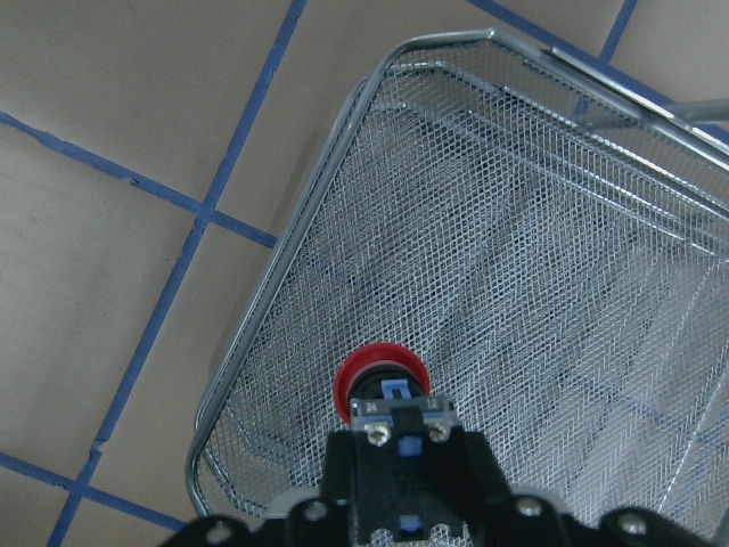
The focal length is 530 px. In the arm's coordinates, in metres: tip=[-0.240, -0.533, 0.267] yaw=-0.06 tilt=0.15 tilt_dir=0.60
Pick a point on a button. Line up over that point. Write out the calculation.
Button: at (378, 370)
Going straight down, the gripper lands at: (405, 464)
Error right in the image ≈ -0.002 m
Error up in the image ≈ 0.020 m
Image right, in the arm's axes = (cos(yaw), sin(yaw)) = (cos(-0.06), sin(-0.06)) = (0.998, -0.060)
Image up, in the arm's axes = (-sin(yaw), cos(yaw)) = (0.060, 0.998)
Move = error right · image right + error up · image up = -0.002 · (0.998, -0.060) + 0.020 · (0.060, 0.998) = (-0.001, 0.020) m
New position = tip + move = (-0.240, -0.533) + (-0.001, 0.020) = (-0.241, -0.513) m
Length of the move = √((-0.001)² + 0.020²) = 0.02002 m
Already lined up (within 0.02 m)? 0.02002 ≥ 0.02, so no
